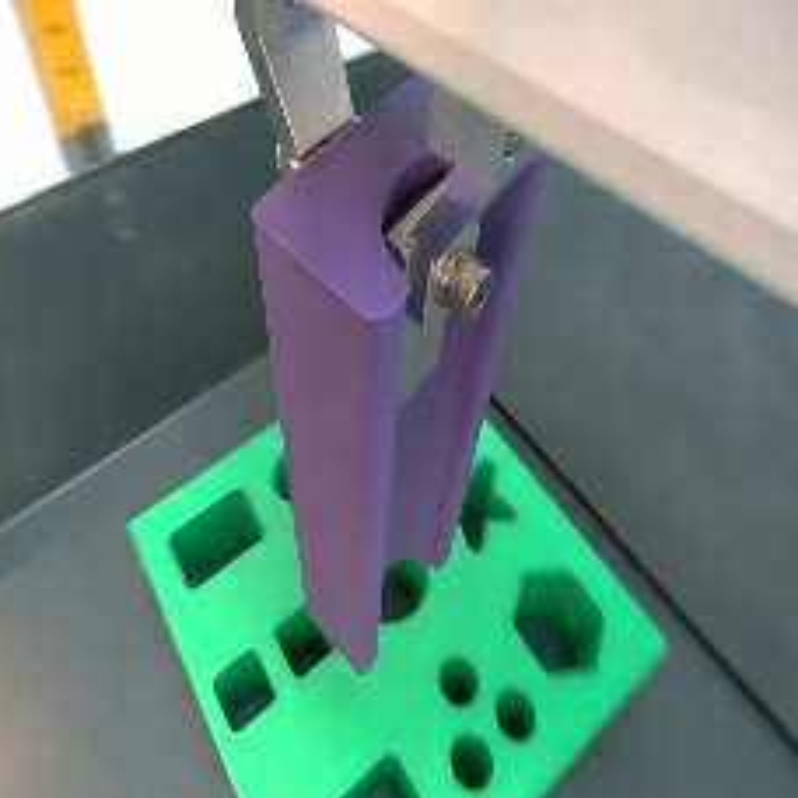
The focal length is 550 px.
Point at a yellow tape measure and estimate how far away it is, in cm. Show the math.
Location: (50, 71)
Opposite edges: (44, 88), (91, 74)
Size in pixels = √((91 - 44)² + (88 - 74)²) = 49 px
True size ≈ 3.1 cm
Depth = focal length · true size / size in pixels = 550 · 3.1 / 49 = 34.8 cm
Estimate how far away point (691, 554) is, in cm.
35.7
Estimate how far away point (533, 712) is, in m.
0.290
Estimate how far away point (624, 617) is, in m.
0.313
